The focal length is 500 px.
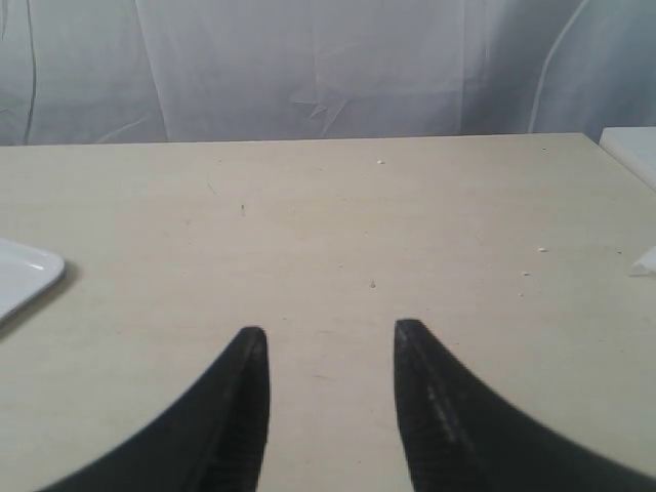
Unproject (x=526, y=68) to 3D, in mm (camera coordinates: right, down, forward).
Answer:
(298, -233, 760)

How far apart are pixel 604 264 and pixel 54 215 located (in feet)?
1.75

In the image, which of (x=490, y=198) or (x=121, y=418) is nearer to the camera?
(x=121, y=418)

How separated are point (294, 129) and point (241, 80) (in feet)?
0.37

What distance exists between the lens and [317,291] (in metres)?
0.42

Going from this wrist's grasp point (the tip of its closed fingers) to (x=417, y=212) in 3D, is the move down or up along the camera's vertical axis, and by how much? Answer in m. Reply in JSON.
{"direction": "up", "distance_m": 0.046}

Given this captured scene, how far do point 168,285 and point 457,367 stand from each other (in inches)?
14.69

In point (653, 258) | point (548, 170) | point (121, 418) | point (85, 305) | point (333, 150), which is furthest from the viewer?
point (333, 150)

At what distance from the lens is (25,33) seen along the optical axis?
76.6 centimetres

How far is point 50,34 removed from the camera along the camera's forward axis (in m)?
0.76

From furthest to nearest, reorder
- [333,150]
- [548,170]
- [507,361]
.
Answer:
[333,150] > [548,170] > [507,361]

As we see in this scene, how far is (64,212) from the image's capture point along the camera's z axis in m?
0.54

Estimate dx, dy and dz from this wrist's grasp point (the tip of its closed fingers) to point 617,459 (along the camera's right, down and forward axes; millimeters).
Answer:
(165, 101, 171)

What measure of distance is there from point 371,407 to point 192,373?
12.4 cm

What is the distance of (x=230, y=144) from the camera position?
0.69 m

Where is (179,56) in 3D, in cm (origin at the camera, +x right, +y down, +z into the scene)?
(-22.3, -25.4, 77.1)

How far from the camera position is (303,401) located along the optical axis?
0.33 meters

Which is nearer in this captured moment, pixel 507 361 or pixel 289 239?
pixel 507 361

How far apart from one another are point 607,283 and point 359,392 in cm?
23.9

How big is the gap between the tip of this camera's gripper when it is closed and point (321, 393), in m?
0.23

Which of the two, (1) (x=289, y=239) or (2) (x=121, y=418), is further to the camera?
(1) (x=289, y=239)

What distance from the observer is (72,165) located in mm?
633

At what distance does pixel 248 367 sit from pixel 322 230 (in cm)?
40.5

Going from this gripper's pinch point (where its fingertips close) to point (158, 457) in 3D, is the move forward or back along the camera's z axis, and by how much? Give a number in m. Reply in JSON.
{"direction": "back", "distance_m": 0.051}

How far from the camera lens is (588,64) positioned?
29.72 inches

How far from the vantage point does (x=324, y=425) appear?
0.31m

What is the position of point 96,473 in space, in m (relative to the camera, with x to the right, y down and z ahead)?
(-0.030, 0.032, 0.066)
